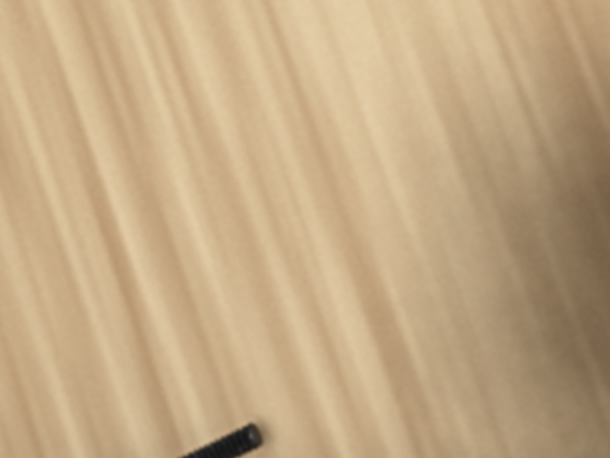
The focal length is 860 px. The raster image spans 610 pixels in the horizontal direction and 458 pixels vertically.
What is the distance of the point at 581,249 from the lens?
0.093m

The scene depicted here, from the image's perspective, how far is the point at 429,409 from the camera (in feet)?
0.316

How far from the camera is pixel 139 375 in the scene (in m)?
0.103

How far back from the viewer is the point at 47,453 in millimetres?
105

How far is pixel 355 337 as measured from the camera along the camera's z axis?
0.098 m
